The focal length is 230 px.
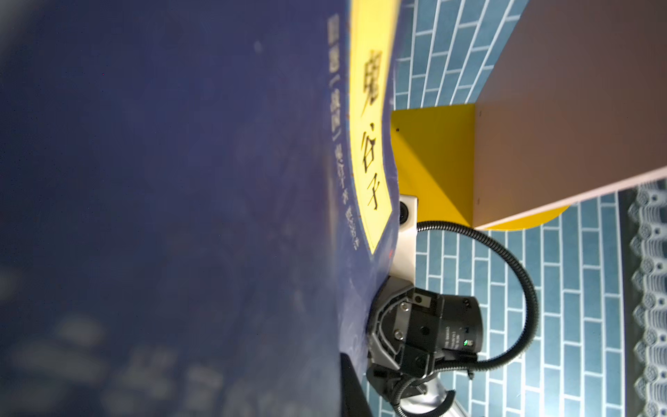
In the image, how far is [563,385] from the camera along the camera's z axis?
0.603 meters

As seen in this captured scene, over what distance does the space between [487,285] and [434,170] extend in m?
0.465

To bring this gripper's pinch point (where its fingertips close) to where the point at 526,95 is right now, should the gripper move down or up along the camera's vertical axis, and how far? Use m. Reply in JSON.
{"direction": "up", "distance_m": 0.175}

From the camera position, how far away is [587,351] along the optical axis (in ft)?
1.951

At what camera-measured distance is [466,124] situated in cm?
39.0

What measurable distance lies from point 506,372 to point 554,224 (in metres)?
0.402

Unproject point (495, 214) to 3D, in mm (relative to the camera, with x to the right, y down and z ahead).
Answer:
(213, -15, 290)

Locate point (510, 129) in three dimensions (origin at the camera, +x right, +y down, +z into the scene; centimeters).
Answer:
(21.0, -10.4, 26.4)

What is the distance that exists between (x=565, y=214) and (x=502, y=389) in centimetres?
47.6

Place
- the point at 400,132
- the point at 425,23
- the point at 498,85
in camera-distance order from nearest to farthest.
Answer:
the point at 498,85, the point at 400,132, the point at 425,23

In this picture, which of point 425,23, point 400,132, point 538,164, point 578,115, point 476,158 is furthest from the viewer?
point 425,23

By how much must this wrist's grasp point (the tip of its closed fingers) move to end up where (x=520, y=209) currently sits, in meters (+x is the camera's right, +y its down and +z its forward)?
(0.197, -0.068, 0.140)

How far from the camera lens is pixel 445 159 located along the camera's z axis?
39.7 cm

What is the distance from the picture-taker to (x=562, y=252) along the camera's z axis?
2.063ft

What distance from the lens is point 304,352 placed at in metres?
0.086

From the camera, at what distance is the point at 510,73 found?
27.0cm

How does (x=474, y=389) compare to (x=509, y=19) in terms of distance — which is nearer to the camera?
(x=509, y=19)

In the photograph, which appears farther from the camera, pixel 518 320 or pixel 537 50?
pixel 518 320

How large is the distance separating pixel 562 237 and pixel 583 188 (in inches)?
26.43

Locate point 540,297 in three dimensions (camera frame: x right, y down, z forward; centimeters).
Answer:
(58.8, 17.5, 63.5)

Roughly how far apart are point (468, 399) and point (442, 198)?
0.609 metres

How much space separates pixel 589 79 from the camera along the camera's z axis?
15.7cm

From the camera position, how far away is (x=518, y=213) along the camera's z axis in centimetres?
23.9

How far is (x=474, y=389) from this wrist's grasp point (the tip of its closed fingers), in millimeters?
806

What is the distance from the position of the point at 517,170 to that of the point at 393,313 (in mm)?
200

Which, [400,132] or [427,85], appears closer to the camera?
[400,132]
